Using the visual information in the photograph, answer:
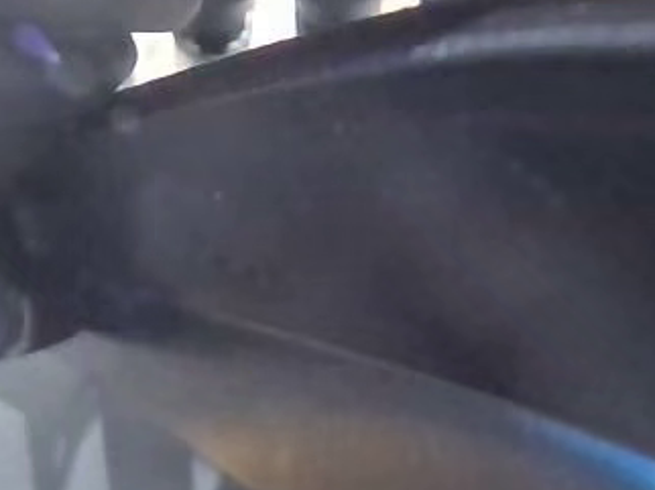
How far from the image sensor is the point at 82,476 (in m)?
0.080

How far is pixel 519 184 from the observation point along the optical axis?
0.059 meters

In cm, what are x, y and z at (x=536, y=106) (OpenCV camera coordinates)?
(1.7, -1.1, 5.3)

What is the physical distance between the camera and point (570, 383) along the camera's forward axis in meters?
0.064

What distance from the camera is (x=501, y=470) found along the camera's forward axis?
6.5cm

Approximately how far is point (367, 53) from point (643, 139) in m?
0.023

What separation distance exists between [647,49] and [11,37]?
0.155ft

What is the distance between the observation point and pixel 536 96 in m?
0.053

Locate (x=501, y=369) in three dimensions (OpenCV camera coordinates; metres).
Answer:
(0.018, 0.013, 0.068)

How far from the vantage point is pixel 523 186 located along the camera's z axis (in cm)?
6.0

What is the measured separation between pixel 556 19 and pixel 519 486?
43mm

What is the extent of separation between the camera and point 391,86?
57 mm

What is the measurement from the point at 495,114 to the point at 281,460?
0.045m

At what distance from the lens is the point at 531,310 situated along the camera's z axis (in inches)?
2.52

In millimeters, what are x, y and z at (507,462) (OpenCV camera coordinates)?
(18, 22, 66)

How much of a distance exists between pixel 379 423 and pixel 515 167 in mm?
32

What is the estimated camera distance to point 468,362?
0.069m
